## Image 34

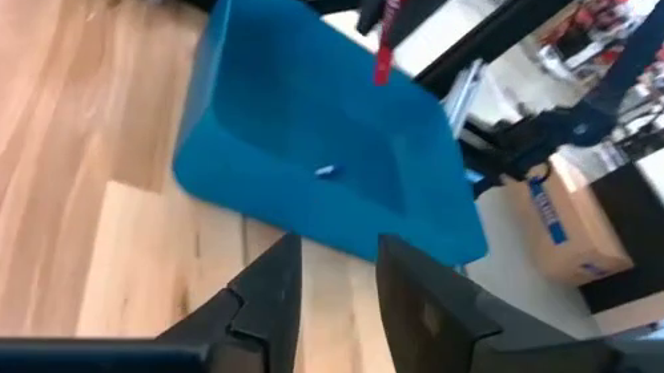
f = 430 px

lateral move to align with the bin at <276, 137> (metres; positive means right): -0.036
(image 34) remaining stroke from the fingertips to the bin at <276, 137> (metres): 0.254
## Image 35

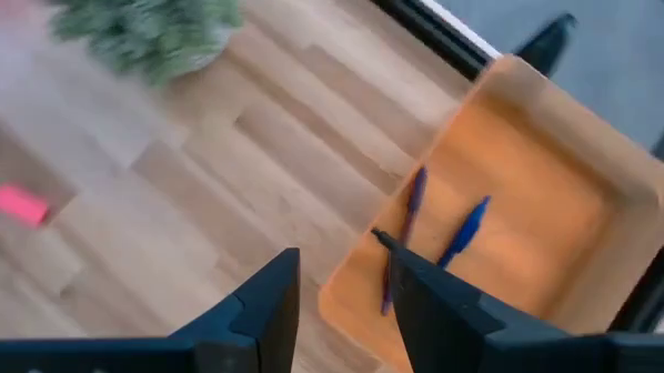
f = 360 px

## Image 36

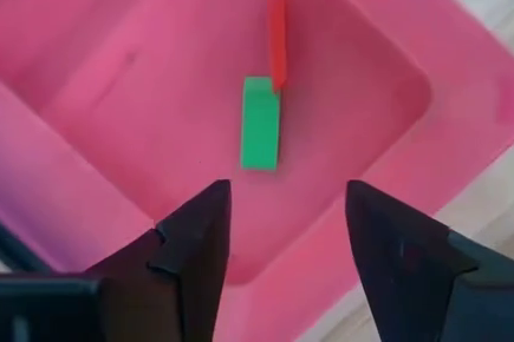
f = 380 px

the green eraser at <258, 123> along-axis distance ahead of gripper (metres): 0.102
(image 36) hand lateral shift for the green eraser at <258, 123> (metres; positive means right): -0.012
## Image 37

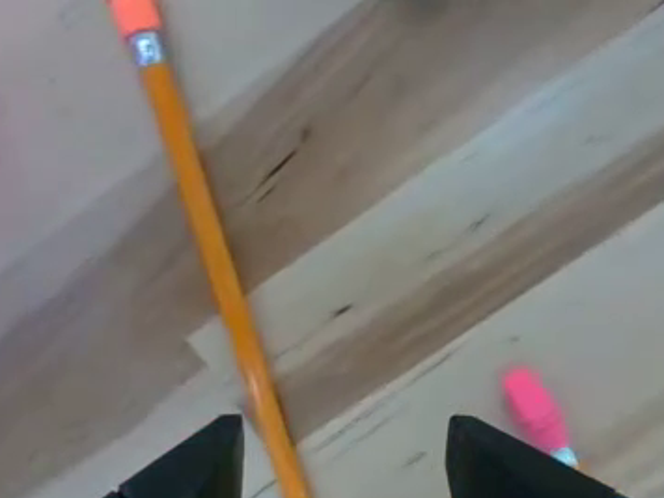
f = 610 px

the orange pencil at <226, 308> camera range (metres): 0.169
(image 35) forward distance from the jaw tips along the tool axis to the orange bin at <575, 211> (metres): 0.221
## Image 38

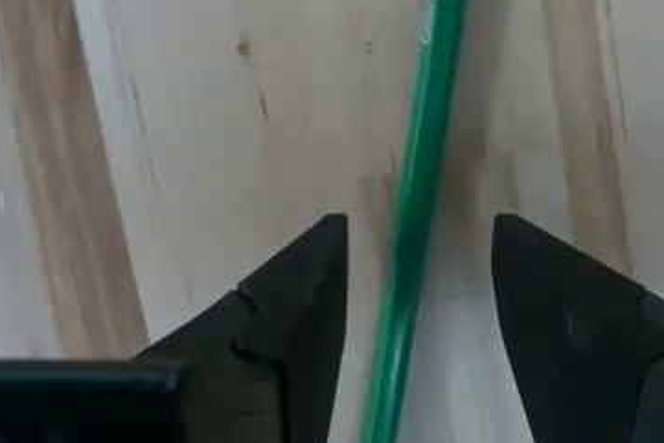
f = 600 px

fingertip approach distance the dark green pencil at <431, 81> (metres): 0.013
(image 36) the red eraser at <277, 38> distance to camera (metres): 0.185
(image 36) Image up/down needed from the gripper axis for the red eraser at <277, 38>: up
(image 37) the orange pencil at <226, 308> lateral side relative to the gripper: left
